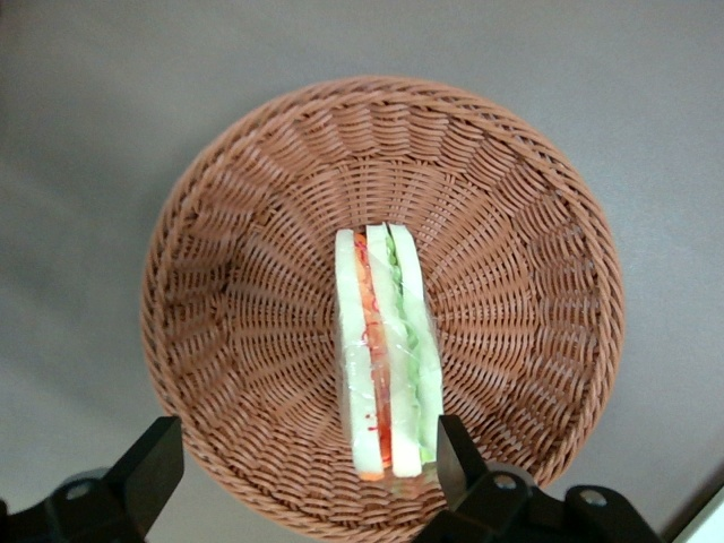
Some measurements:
[INFO] estimated depth of the basket near x=225, y=283: 30.8 cm
[INFO] depth at point x=626, y=389: 32.1 cm
[INFO] point x=549, y=523 distance to camera: 9.8 cm
[INFO] est. distance point x=369, y=141 to point x=629, y=298: 21.2 cm
[INFO] camera range to point x=369, y=141: 27.6 cm
[INFO] spatial distance point x=626, y=389 to the basket near x=225, y=283: 30.1 cm
